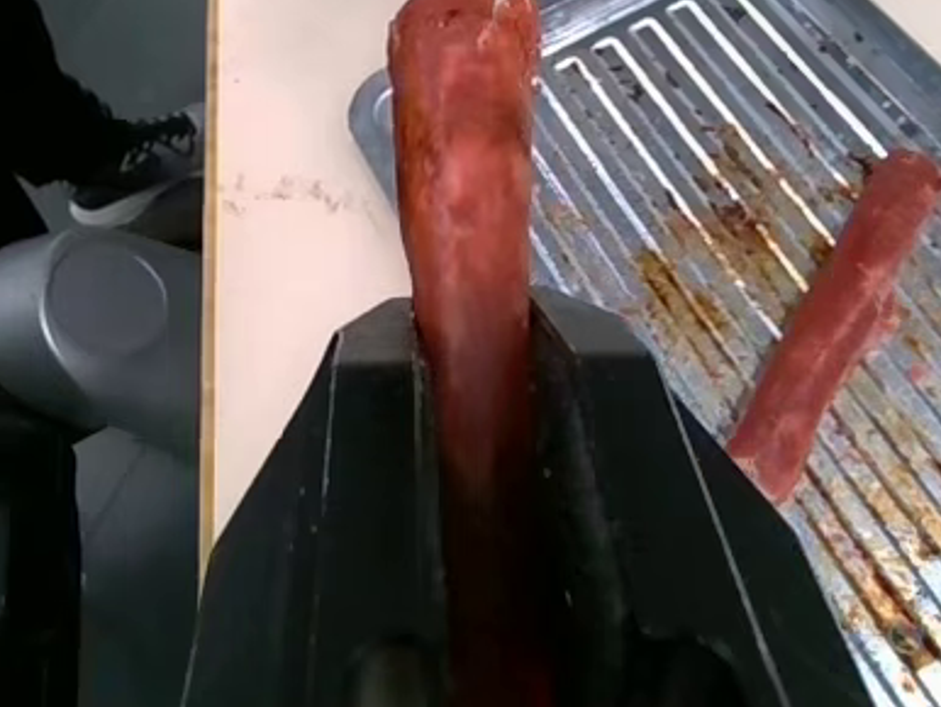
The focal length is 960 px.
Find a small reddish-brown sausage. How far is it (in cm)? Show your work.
Location: (842, 318)
Edge pixels: (799, 301), (876, 343)
Apparent size = √((876 − 799)² + (343 − 301)²) = 88 px
Actual size ≈ 1.8 cm
Depth = focal length × actual size ÷ apparent size = 960 × 1.8 ÷ 88 = 19.6 cm
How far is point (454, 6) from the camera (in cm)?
9.6
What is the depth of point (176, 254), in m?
0.44
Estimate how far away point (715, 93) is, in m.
0.25
